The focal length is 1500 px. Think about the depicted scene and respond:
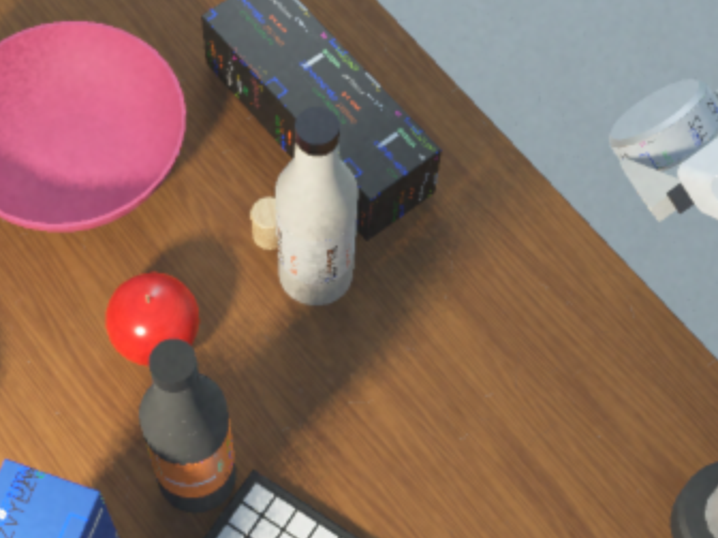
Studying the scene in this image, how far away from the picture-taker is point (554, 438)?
1165 mm

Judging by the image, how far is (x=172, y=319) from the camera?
3.712 ft

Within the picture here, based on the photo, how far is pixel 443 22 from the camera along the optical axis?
2.21 m

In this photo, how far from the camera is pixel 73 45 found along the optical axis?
126.6 cm

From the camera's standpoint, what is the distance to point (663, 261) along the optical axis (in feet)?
6.72

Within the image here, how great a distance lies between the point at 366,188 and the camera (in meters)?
1.17

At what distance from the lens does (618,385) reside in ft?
3.89
